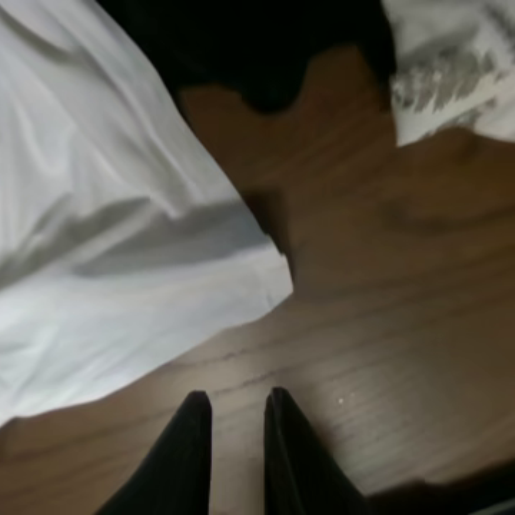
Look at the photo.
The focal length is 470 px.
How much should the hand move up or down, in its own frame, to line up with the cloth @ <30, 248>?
down by 4.2 centimeters
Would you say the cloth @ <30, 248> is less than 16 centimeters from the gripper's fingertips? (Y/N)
N
